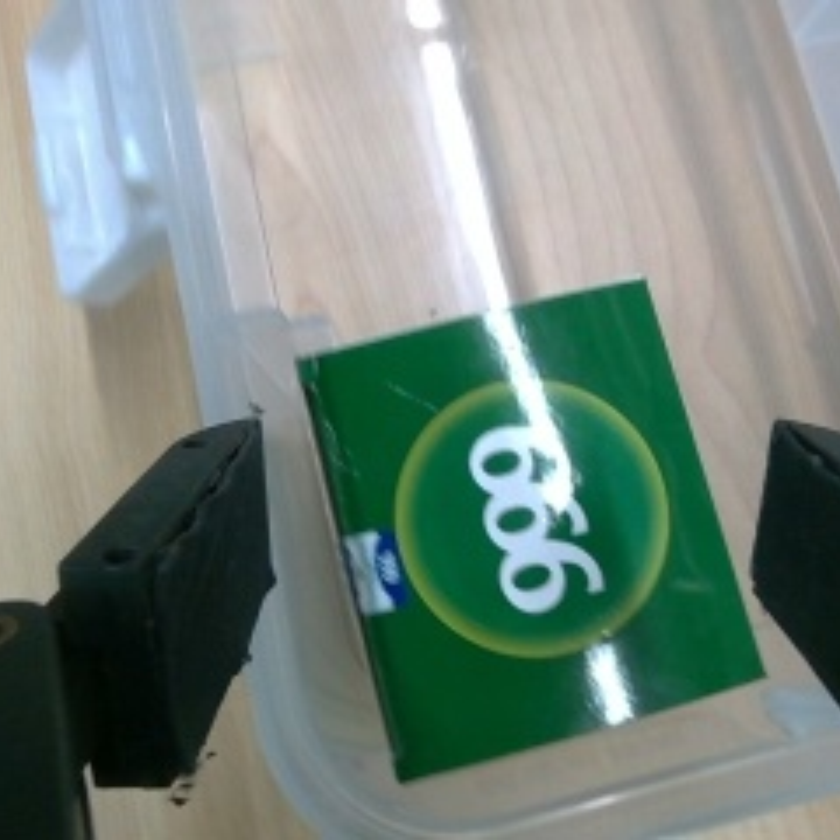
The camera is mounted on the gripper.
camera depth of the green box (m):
0.15
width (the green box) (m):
0.07
